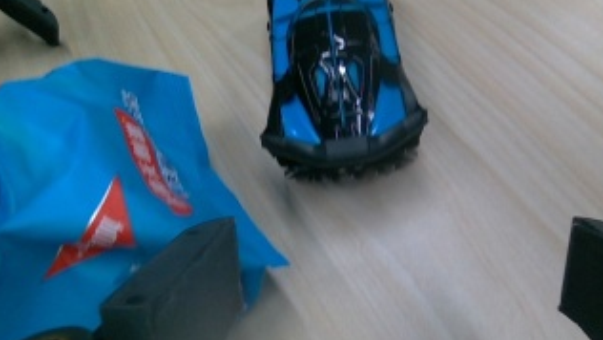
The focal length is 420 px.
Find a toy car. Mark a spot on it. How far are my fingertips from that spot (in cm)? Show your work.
Where the fingertips would meet: at (396, 237), depth ≈ 11.2 cm
Toy car: at (346, 123), depth ≈ 16.8 cm
Forward = object depth - fingertip depth = 16.8 - 11.2 = 5.6 cm
Right of the fingertips ≈ -1.6 cm
Down from the fingertips ≈ -4.3 cm
Total distance = √(forward² + right² + down²) = √(5.6² + (-1.6)² + (-4.3)²) = 7.2 cm
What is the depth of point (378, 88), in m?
0.18
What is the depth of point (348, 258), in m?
0.17
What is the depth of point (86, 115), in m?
0.13
